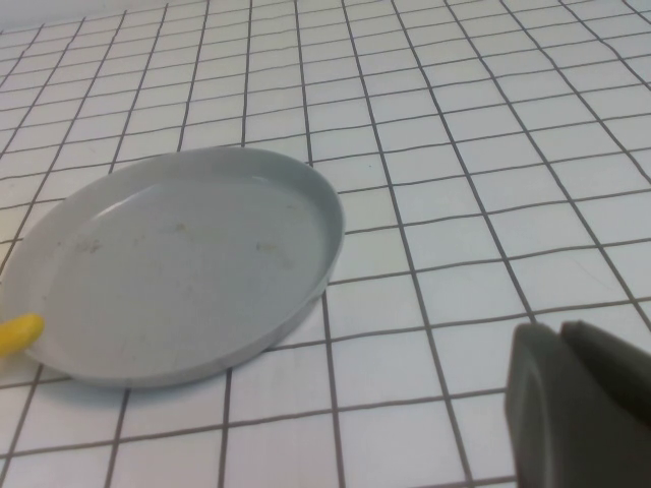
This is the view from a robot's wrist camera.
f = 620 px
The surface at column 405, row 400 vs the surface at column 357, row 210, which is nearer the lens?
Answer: The surface at column 405, row 400.
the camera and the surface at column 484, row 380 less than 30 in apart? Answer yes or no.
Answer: Yes.
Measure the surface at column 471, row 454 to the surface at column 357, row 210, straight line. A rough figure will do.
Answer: 7 in.
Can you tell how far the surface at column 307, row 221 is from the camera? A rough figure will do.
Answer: 15 in.
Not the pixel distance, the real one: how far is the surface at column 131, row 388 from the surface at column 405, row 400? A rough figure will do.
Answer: 5 in.
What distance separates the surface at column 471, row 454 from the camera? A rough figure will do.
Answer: 10 in.
